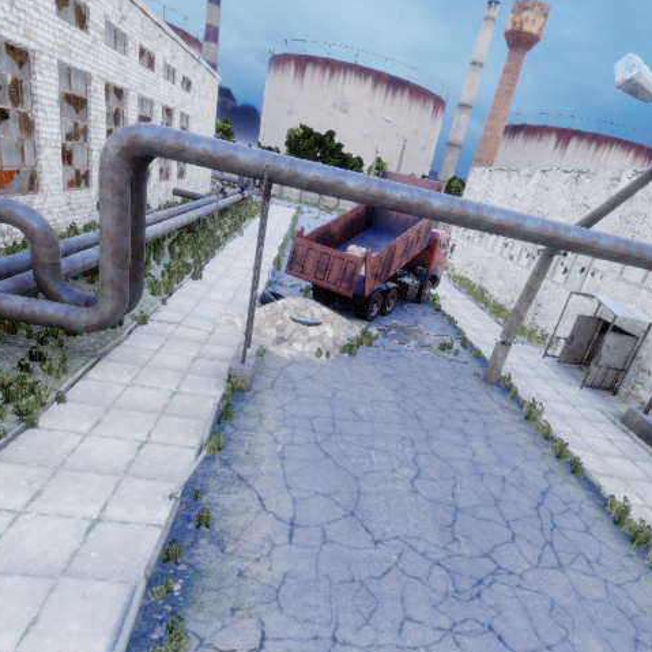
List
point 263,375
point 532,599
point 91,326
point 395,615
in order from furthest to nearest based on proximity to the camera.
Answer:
point 263,375 → point 91,326 → point 532,599 → point 395,615

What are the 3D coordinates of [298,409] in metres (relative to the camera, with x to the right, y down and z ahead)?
(-0.63, 2.03, 10.44)

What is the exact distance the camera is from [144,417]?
9.00 meters

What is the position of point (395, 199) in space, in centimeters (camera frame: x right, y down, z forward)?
(150, -264, 946)

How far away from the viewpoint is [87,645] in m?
4.69

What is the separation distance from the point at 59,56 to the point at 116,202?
1483 cm

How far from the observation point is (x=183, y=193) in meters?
37.6

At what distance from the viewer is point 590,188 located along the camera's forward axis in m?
20.1

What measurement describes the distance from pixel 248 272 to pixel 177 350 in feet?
33.2

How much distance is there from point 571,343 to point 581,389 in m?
2.56

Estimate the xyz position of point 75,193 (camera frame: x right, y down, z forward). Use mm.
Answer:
(-11876, -6177, 22336)

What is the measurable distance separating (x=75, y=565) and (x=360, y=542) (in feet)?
13.1

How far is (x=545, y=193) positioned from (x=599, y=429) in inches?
621

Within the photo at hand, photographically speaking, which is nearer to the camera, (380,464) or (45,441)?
(45,441)

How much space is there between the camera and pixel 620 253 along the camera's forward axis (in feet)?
32.6

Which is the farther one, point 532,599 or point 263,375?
point 263,375

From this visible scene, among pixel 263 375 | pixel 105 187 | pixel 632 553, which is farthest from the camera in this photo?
pixel 263 375

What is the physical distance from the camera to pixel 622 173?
18081 mm

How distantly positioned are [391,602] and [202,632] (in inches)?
101

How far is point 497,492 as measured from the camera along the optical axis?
8.70 m

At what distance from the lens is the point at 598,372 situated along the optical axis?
15.3 m

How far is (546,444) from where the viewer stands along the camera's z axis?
36.3ft

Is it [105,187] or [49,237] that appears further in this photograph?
[49,237]
